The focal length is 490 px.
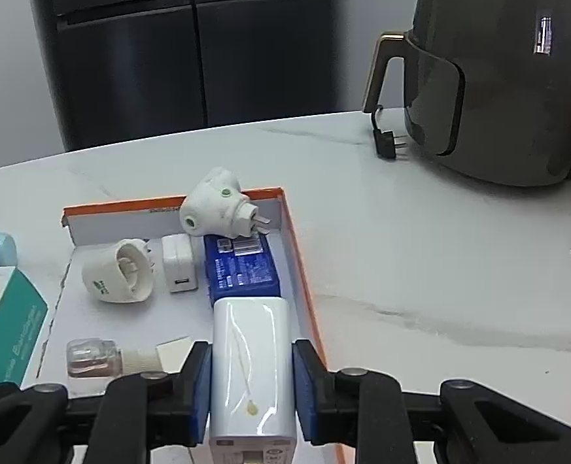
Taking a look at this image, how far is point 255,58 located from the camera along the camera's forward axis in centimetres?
143.1

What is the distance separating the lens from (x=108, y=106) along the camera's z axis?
1.384 metres

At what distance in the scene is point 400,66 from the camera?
1.214m

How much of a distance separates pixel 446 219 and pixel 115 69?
1144 millimetres

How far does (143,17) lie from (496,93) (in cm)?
109.8

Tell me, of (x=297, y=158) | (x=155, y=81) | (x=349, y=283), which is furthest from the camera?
(x=155, y=81)

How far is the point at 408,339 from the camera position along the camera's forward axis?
39.4 centimetres

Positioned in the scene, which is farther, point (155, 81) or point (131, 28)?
point (155, 81)

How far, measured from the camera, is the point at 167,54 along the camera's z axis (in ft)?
4.415

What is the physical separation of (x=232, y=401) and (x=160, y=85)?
4.637 ft

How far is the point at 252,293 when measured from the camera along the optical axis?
15.63 inches

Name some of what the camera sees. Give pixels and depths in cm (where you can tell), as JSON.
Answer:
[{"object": "blue box", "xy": [241, 268], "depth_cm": 41.4}, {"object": "white plug adapter", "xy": [216, 206], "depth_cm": 42.2}, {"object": "white power adapter", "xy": [250, 366], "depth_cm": 12.5}, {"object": "round white plug", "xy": [118, 278], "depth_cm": 38.9}, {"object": "small white charger", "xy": [180, 272], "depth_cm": 42.1}, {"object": "clear vial", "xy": [91, 357]}]

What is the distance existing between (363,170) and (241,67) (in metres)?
0.952

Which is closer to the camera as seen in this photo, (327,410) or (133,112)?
(327,410)

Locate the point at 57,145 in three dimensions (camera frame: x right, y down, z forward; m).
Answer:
(-0.698, -0.270, 1.375)

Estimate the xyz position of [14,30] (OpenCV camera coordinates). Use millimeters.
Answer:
(-748, -571, 1132)

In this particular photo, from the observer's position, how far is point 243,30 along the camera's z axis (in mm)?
1369

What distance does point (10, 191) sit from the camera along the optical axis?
0.599 meters
